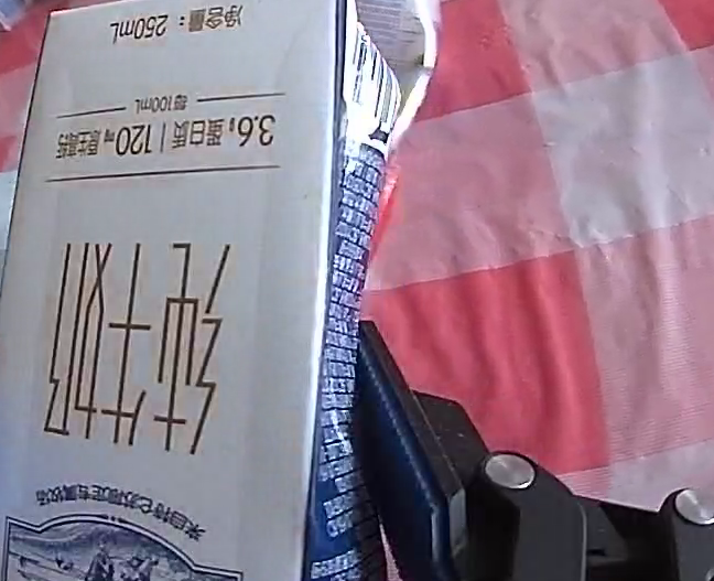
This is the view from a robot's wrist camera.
Question: Estimate how far from the lens the spot at pixel 180,234 is. Report lengths in mm. Use a full sentence.
Answer: From the lens, the spot at pixel 180,234 is about 96 mm away.

Question: distance from the spot at pixel 341,215 to the spot at pixel 106,307, in mm? Use a full sentence.
Answer: The spot at pixel 106,307 lies at a distance from the spot at pixel 341,215 of about 37 mm.

Question: Give me the depth of the spot at pixel 696,160. Report lengths in mm. Use a full sentence.
Answer: The estimated depth of the spot at pixel 696,160 from the camera is 170 mm.

Question: depth from camera for the spot at pixel 529,477
Report lengths in mm. Answer in a sentence.
Answer: The distance between the camera and the spot at pixel 529,477 comes out to 85 mm.

Question: How far from the camera would you say the spot at pixel 106,307 is, in mm? Use a full sentence.
Answer: From the viewpoint of this photo, the spot at pixel 106,307 is 94 mm away.

